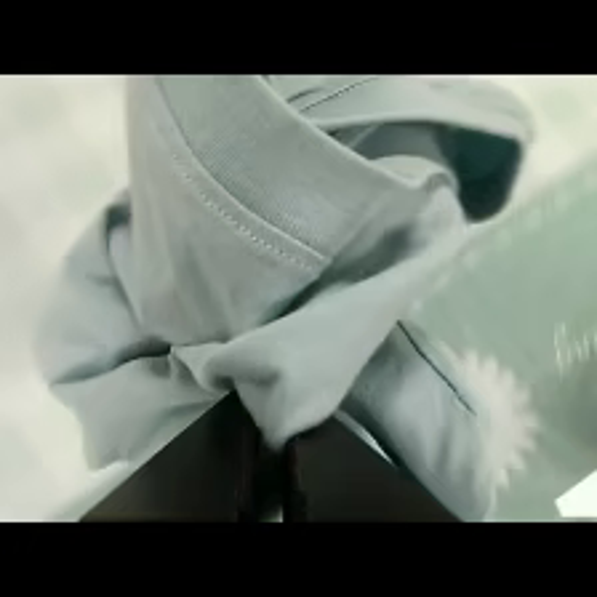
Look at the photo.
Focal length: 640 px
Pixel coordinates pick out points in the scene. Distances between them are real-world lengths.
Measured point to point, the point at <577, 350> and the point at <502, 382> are 0.075m apart.
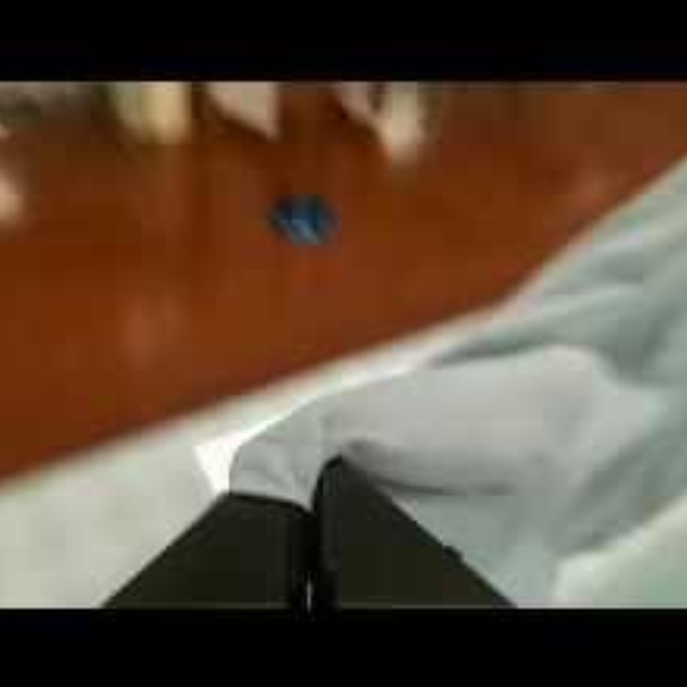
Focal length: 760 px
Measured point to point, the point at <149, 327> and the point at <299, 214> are 0.388m apart.
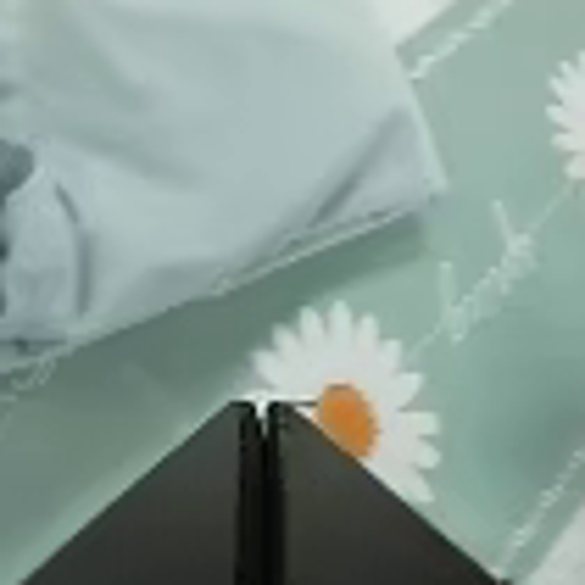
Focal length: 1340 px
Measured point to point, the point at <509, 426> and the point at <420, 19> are 0.241m apart.
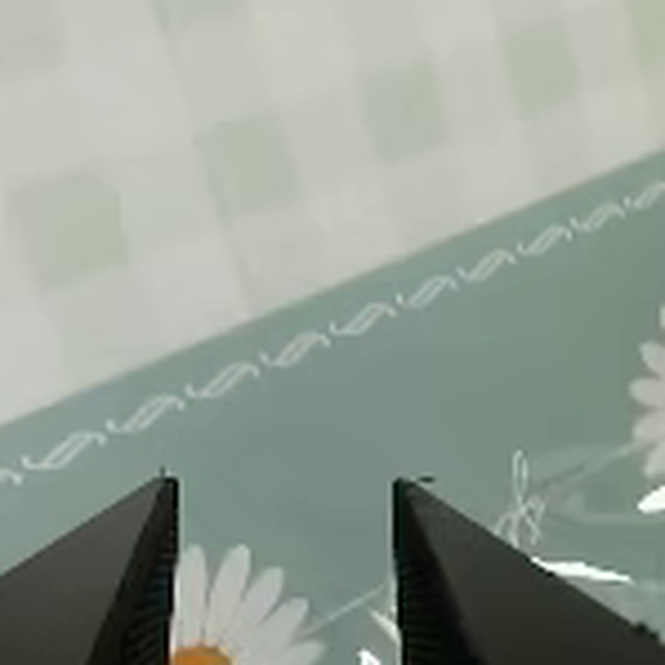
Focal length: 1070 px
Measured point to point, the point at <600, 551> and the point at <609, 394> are 0.078m apart.
